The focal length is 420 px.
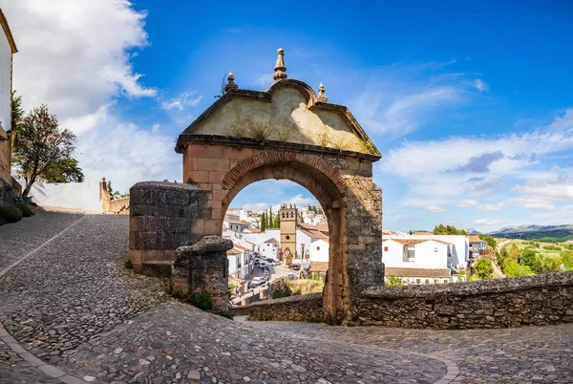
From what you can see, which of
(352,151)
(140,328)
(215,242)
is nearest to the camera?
(140,328)

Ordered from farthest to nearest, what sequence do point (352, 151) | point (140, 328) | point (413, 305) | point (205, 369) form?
point (352, 151)
point (413, 305)
point (140, 328)
point (205, 369)

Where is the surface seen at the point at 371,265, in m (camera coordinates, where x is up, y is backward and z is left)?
(-1.75, -10.02, -2.04)

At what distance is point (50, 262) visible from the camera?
351 inches

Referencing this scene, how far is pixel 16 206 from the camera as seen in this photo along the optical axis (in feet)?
63.2

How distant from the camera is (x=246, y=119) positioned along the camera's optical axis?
930 centimetres

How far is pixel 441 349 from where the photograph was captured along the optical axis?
6.57 metres

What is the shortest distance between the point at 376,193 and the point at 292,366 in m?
6.44

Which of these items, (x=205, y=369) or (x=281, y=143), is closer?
(x=205, y=369)

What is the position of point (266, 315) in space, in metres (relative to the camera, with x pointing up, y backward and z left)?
(-3.98, -13.48, 0.63)

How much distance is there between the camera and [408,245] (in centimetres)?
5309

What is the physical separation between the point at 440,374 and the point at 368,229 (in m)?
5.32

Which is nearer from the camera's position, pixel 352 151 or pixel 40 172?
pixel 352 151

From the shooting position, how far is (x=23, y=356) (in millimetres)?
4219

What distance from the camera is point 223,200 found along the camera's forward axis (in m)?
8.67

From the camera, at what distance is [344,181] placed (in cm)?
1004

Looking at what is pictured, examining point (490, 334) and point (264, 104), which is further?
point (264, 104)

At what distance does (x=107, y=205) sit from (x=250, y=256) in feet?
88.4

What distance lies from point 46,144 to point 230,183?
22.2 m

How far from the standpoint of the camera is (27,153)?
25.9m

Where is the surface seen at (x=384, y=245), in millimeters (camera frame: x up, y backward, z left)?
(-6885, -54469, -12716)

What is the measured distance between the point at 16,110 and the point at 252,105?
23.3 m

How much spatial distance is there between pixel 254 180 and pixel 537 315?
5.98m
